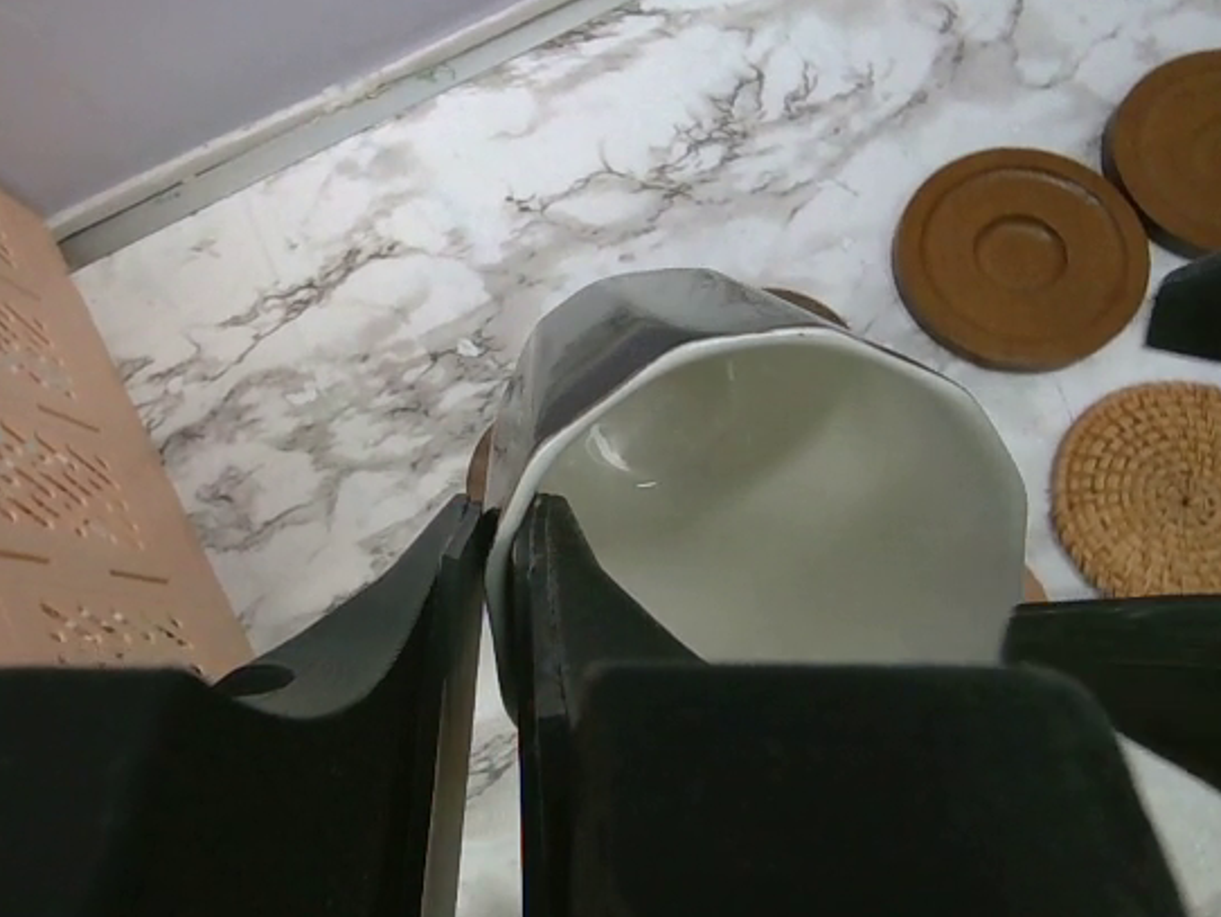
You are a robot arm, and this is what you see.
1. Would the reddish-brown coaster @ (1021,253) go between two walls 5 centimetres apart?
No
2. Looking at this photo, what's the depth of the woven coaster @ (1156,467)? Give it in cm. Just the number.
37.2
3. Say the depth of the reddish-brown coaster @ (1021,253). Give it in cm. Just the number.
40.6
